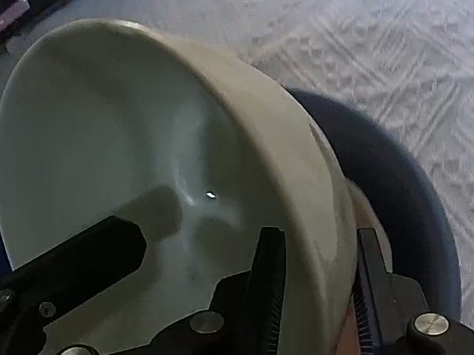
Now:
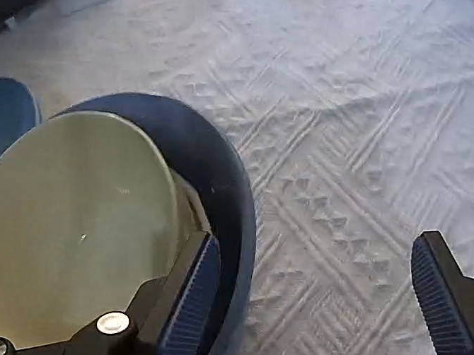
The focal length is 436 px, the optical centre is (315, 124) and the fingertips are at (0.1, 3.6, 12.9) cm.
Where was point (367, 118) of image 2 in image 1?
out of view
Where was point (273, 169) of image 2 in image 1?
[417, 149]
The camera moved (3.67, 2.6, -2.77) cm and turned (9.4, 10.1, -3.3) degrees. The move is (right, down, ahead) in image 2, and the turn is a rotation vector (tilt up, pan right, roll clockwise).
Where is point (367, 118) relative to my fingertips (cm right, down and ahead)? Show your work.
Match in image 1: out of view, so can't triangulate
Depth by eye ≈ 26.5 cm
Right of the camera = (x - centre x) * depth / focal length = (367 - 315) * 26.5 / 436 = 3.2 cm
Down from the camera = (y - centre y) * depth / focal length = (118 - 124) * 26.5 / 436 = -0.4 cm
Offset = (right, down, depth) - fingertips = (3.2, -0.4, 26.5) - (0.1, 3.6, 12.9) = (3.1, -4.0, 13.6) cm
Would the fingertips close on that exact spot? no
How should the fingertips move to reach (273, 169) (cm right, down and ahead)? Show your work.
Match in image 1: (417, 149)
Lens distortion: small
Without the rotation = (417, 149) rotated by (-9.4, -10.1, 3.3) degrees = (336, 224)
Disparity in x = 336 - 273 = 63 px
Pixels from centre = 336 - 315 = 21 px
Depth = (focal length * move right - pixels from centre * move ahead) / disparity = (436 * 3.67 - 21 * (-2.77)) / 63 = (1600.12 - (-58.17)) / 63 = 1658.29 / 63 = 26.3 cm
Right of the camera = (x - centre x) * depth / focal length = (273 - 315) * 26.3 / 436 = -2.5 cm
Down from the camera = (y - centre y) * depth / focal length = (169 - 124) * 26.3 / 436 = 2.7 cm
Offset = (right, down, depth) - fingertips = (-2.5, 2.7, 26.3) - (0.1, 3.6, 12.9) = (-2.6, -0.9, 13.4) cm
Would the fingertips close on that exact spot? no
